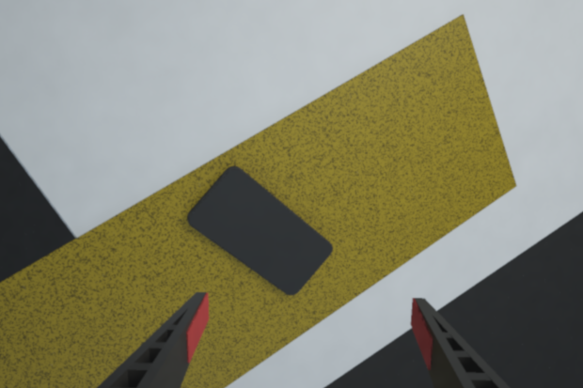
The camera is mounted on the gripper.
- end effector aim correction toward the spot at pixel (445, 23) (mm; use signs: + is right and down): +147, -146
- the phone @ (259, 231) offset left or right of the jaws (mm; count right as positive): -55
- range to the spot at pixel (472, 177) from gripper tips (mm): 437
